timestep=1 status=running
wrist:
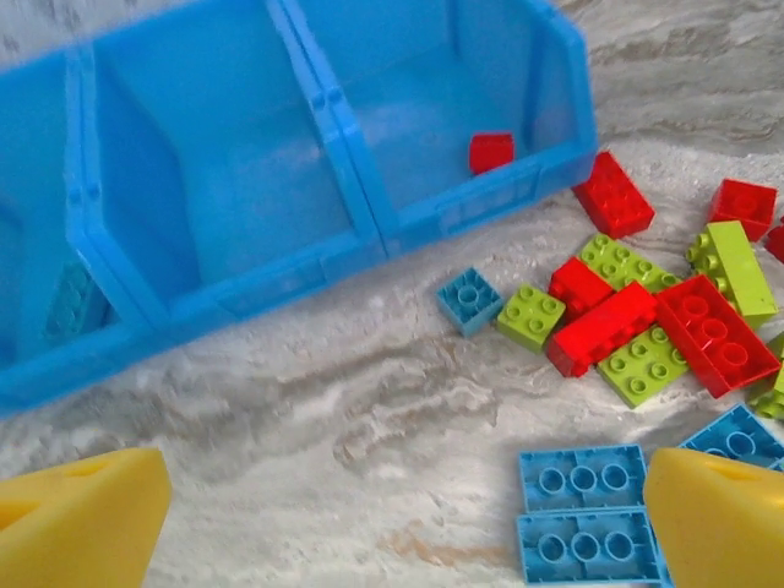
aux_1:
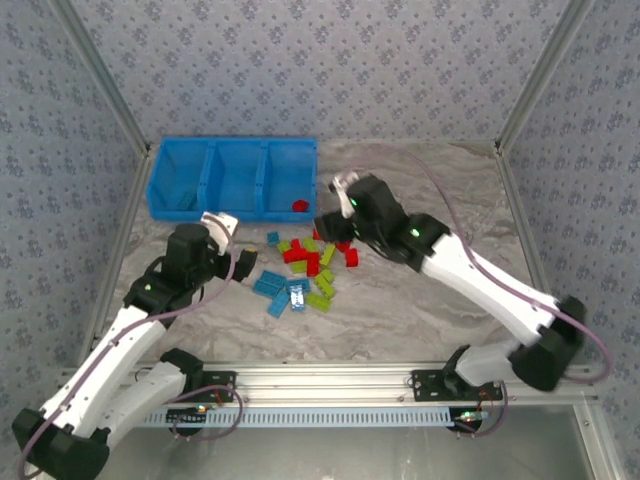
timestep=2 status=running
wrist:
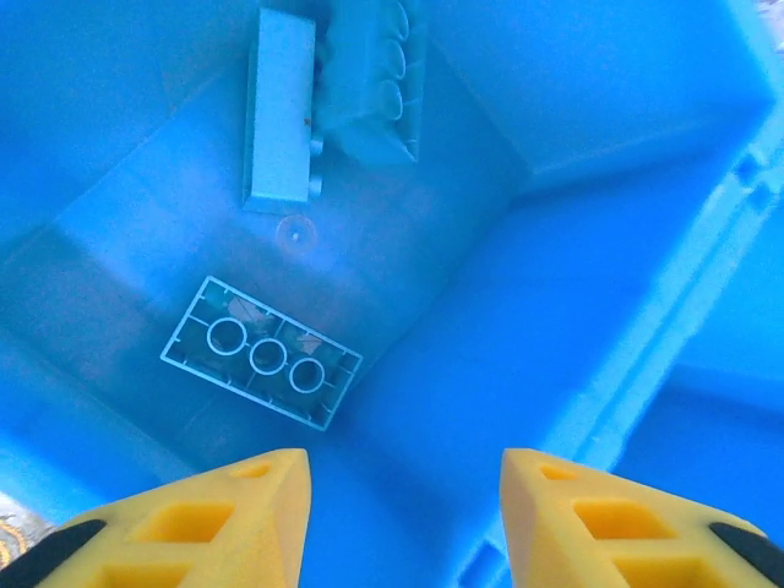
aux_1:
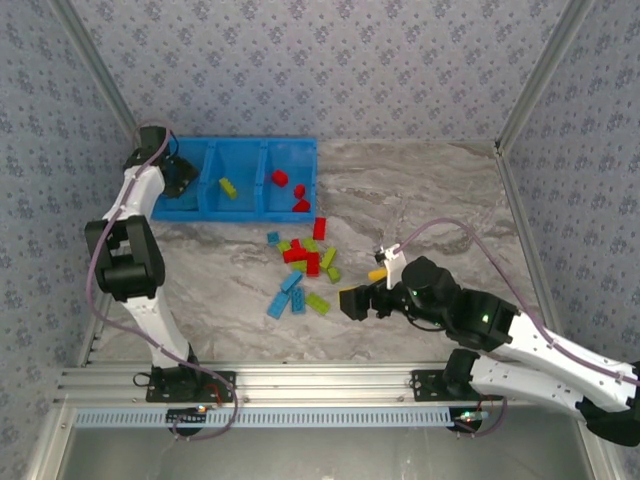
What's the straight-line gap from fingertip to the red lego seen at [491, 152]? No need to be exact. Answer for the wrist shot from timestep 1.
Estimated at 0.31 m.

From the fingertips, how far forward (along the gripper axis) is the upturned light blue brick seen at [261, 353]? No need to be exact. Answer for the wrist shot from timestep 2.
Approx. 0.09 m.

